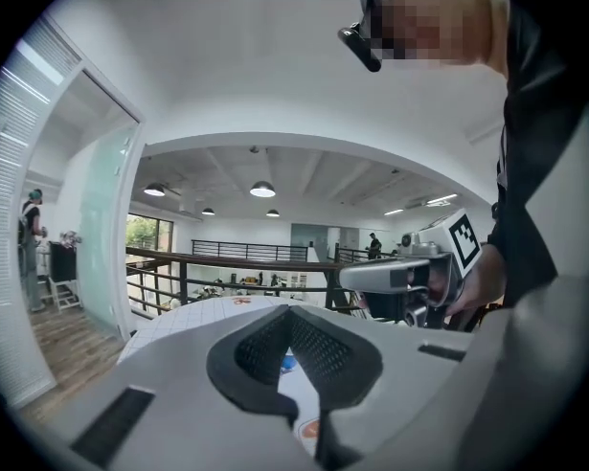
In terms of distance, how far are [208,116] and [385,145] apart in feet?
5.95

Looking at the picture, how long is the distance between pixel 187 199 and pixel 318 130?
15.011ft

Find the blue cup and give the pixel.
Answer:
(286,360)

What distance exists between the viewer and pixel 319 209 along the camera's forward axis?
20.107ft

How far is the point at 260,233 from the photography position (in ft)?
19.55

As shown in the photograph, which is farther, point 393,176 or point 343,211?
point 343,211

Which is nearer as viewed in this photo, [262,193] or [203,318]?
[203,318]

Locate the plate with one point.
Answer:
(309,430)

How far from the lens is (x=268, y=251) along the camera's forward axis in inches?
235.83

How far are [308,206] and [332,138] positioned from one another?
500.3 cm

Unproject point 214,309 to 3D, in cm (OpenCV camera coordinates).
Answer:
(-44.4, 41.5, 67.8)

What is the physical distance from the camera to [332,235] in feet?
20.26

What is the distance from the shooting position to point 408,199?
4.86 metres

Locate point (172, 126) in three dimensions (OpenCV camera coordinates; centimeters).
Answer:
(-130.2, -118.7, 102.1)

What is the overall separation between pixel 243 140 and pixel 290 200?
495.6 cm

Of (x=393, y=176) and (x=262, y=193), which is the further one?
(x=393, y=176)

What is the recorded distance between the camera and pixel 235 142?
3.778 ft

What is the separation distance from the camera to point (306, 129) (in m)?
1.11

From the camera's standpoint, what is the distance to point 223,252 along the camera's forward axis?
577.8 centimetres
